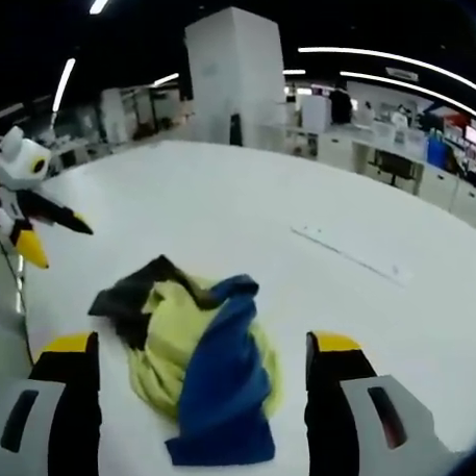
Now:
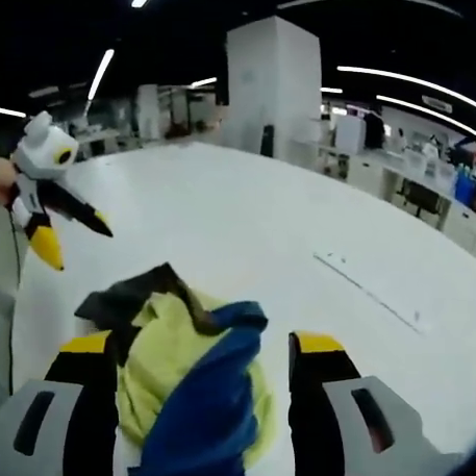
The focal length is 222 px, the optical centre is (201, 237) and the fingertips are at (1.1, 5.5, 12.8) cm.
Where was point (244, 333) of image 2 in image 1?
[240, 300]
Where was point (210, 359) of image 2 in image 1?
[217, 324]
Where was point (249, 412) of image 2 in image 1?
[258, 366]
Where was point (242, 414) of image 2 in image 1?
[252, 366]
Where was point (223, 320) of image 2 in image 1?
[220, 293]
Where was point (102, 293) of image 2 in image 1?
[109, 290]
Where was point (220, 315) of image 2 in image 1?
[217, 290]
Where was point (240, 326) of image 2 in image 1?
[235, 295]
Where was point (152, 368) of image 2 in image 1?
[173, 341]
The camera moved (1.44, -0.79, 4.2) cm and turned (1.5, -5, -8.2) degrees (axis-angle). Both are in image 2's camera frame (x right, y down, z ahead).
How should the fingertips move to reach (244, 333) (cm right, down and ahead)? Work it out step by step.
Match in image 1: (240, 300)
Lens distortion: too large to triangulate
Depth by eye ≈ 20.2 cm
Right of the camera ≈ 4.2 cm
Down from the camera ≈ 9.5 cm
From the fingertips = (right, down, depth) - fingertips = (4.2, 9.5, 20.2) - (1.1, 5.5, 12.8) = (3.1, 4.0, 7.4) cm
If I closed now, would that point be between the fingertips? no
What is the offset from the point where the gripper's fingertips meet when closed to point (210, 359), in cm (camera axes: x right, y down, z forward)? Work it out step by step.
Match in image 1: (217, 324)
Lens distortion: too large to triangulate
Depth by eye ≈ 17.2 cm
Right of the camera ≈ 0.8 cm
Down from the camera ≈ 10.7 cm
From the fingertips = (right, down, depth) - fingertips = (0.8, 10.7, 17.2) - (1.1, 5.5, 12.8) = (-0.3, 5.2, 4.4) cm
If I closed now, would that point be between the fingertips? no
